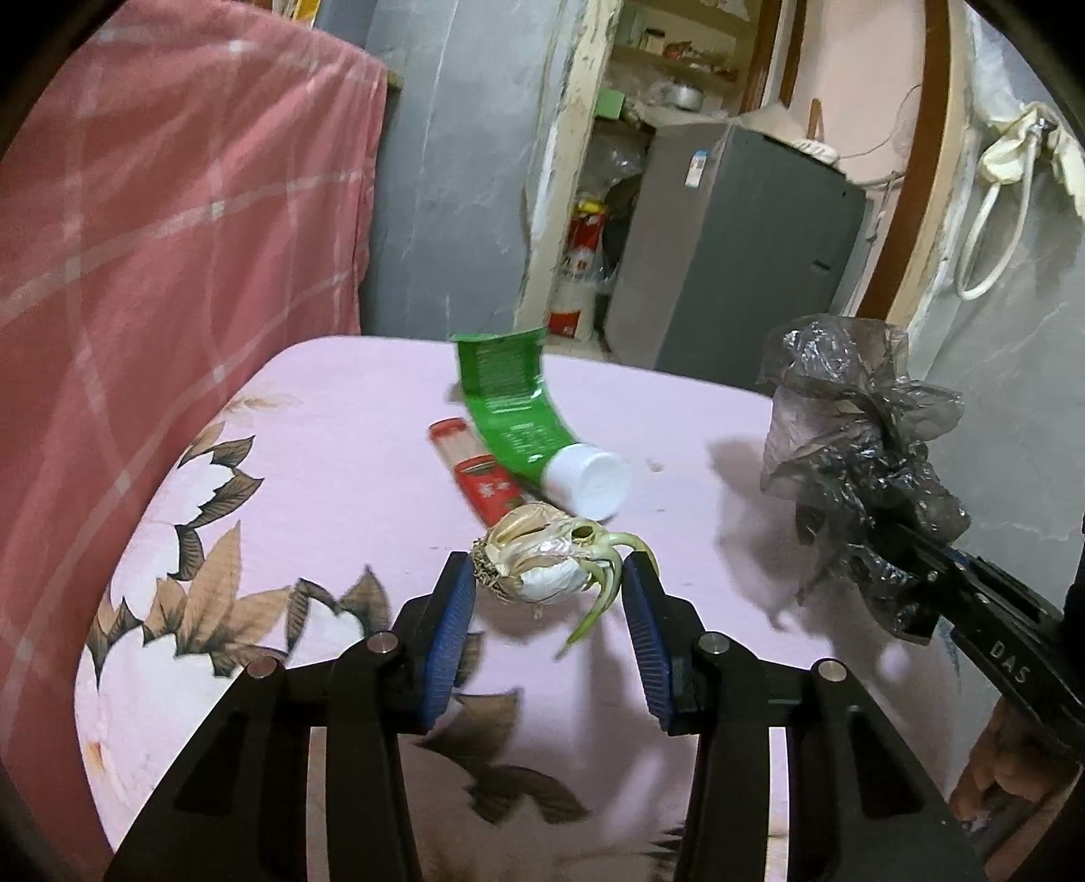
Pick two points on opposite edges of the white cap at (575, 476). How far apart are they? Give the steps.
Physical span ≈ 3.8 cm
Endpoints: (547, 465), (625, 496)
Span in the image = √((625 - 547)² + (496 - 465)²) = 84 px
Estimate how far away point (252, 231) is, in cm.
18.9
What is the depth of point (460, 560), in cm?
10.8
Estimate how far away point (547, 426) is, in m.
0.240
